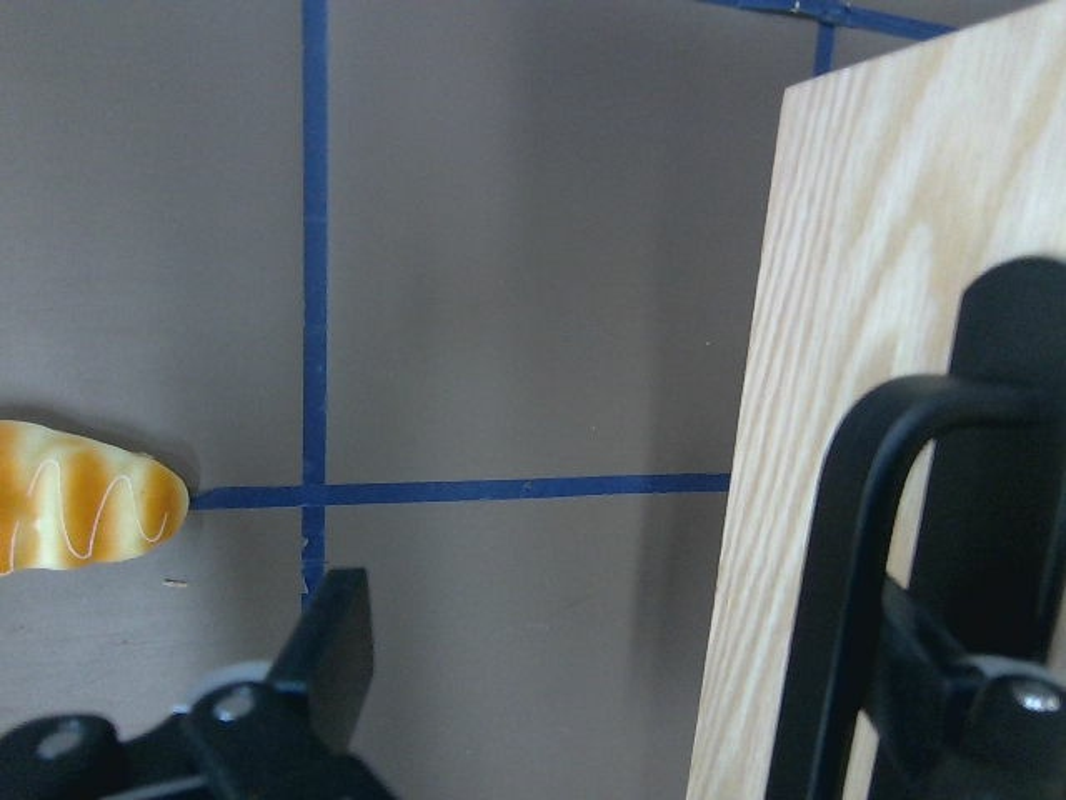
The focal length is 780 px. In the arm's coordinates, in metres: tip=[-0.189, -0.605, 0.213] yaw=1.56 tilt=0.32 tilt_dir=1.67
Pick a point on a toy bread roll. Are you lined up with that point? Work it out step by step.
Toy bread roll: at (84, 500)
Spot straight below the gripper: (451, 422)
Gap right in the image: about -0.132 m
Gap up in the image: about -0.012 m
Image right, in the arm's axes = (cos(yaw), sin(yaw)) = (cos(1.56), sin(1.56)) = (0.011, 1.000)
Image up, in the arm's axes = (-sin(yaw), cos(yaw)) = (-1.000, 0.011)
Move = gap right * image right + gap up * image up = -0.132 * (0.011, 1.000) + (-0.012) * (-1.000, 0.011) = (0.011, -0.132) m
New position = tip + move = (-0.189, -0.605) + (0.011, -0.132) = (-0.178, -0.737) m
Distance to move = sqrt(0.011^2 + (-0.132)^2) = 0.132 m
Lined up (within 0.02 m)? 0.132 >= 0.02, so no
